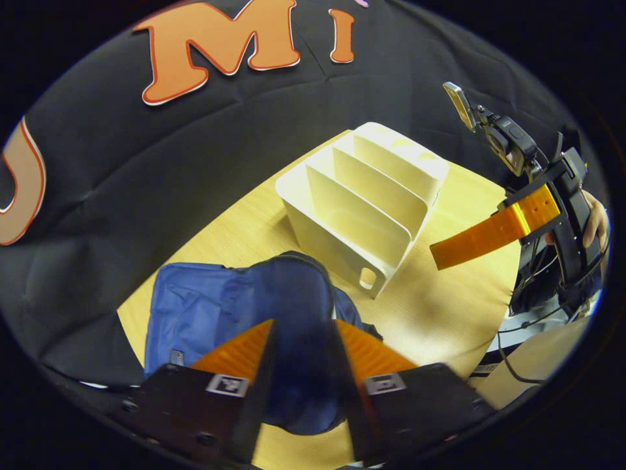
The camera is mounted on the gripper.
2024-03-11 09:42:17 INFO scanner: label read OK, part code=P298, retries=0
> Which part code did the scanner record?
P298
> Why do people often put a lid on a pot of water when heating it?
The lid traps heat and steam, so the water boils faster.
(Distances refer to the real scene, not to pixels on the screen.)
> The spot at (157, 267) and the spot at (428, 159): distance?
approx. 30.4 inches
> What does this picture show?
A fisheye view of a light wooden table holding a blue fabric bag and a cream divided organizer, with gripper fingers in front, another gripper at the right, and a black curtain with orange letters behind.
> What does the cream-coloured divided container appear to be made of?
Smooth, rigid plastic
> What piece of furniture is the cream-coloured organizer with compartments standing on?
Table
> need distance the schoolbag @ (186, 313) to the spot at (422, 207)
approx. 18.8 inches
